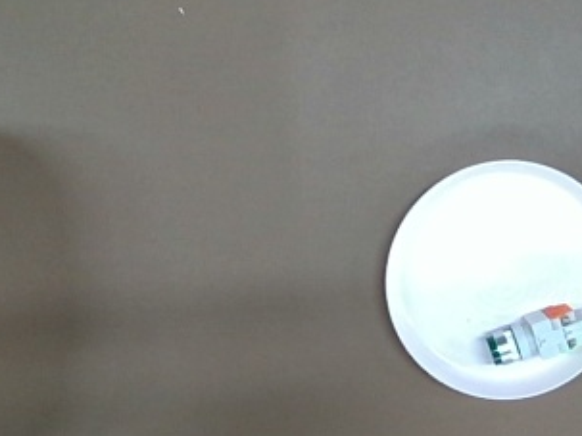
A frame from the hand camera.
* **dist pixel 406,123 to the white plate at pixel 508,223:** 11.0 cm
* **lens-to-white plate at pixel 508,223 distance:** 56.2 cm
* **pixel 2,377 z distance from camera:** 62.4 cm
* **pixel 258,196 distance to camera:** 59.0 cm
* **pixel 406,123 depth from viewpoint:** 57.3 cm
